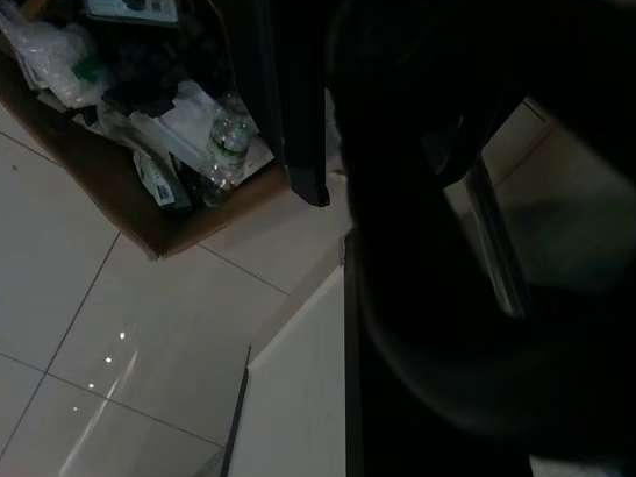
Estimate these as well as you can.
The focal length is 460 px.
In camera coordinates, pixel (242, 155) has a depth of 63 centimeters.
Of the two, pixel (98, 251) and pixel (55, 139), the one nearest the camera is pixel (55, 139).
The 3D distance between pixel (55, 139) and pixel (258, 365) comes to 52 centimeters.
